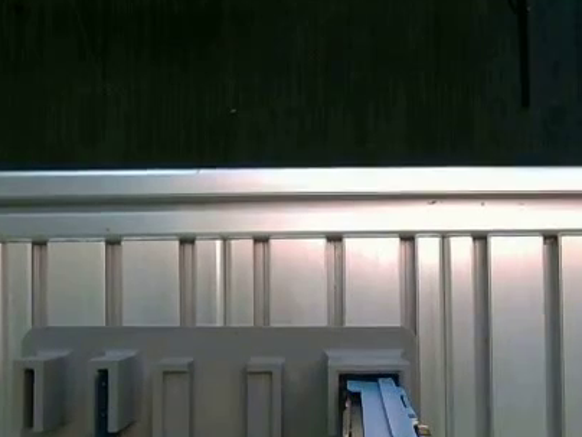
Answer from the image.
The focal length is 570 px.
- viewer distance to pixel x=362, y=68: 113.9 centimetres
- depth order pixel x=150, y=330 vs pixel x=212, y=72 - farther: pixel x=212, y=72
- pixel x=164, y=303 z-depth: 31.1 centimetres
